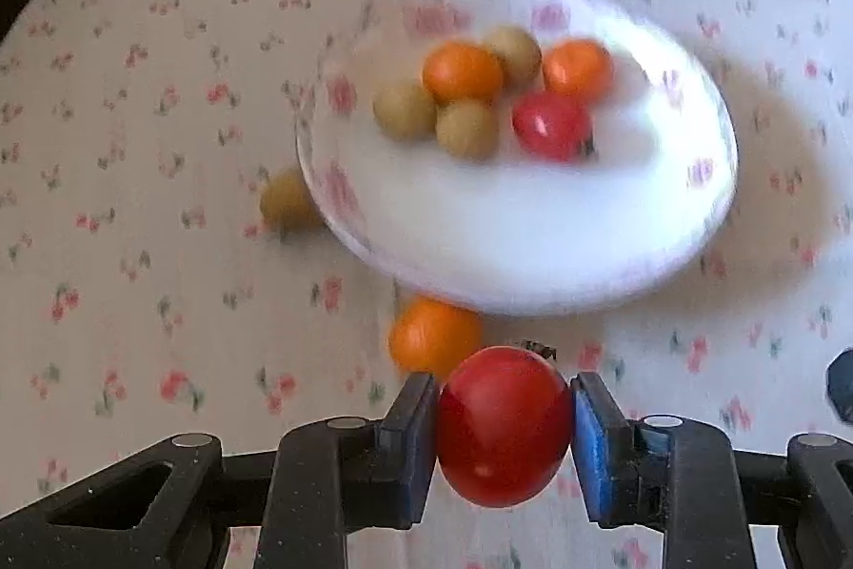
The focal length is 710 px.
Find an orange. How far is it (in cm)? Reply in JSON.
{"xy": [434, 336], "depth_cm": 23.8}
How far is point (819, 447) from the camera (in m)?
0.09
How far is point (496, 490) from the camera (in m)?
0.14
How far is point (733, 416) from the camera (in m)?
0.26
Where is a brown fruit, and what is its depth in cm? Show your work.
Location: (287, 199)
Opposite edges: (273, 176), (297, 232)
Size in the image = √((297 - 273)² + (232 - 176)²) = 61 px
Real size ≈ 2.4 cm
Distance = focal length × real size / size in the image = 710 × 2.4 / 61 = 27.9 cm
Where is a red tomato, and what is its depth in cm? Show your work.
Location: (505, 426)
Opposite edges: (504, 346), (504, 507)
Size in the image = 507 - 346 = 161 px
Real size ≈ 3.3 cm
Distance = focal length × real size / size in the image = 710 × 3.3 / 161 = 14.6 cm
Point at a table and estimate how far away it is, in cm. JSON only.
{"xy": [36, 202], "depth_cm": 27.5}
